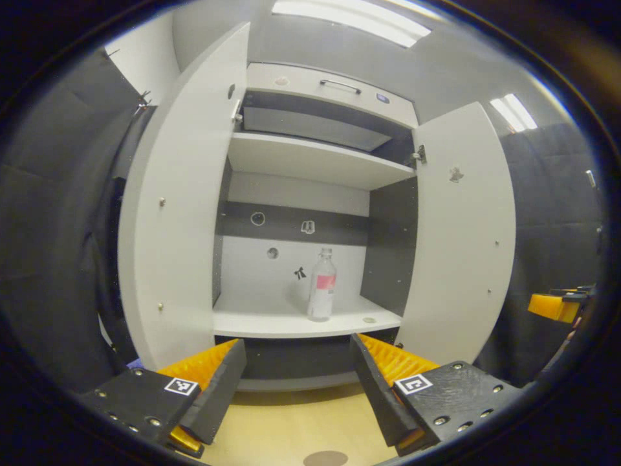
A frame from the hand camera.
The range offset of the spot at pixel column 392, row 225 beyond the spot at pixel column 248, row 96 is 20 cm.
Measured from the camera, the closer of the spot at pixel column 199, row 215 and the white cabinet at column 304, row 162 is the spot at pixel column 199, row 215.
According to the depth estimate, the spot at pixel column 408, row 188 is 56 cm from the camera.
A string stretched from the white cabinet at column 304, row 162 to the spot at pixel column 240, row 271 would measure 44 cm.
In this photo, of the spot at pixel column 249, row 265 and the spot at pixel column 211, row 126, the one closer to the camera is the spot at pixel column 211, row 126.
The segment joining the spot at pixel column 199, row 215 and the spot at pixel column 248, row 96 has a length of 43 cm.
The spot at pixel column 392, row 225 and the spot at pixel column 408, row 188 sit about 14 cm from each other.
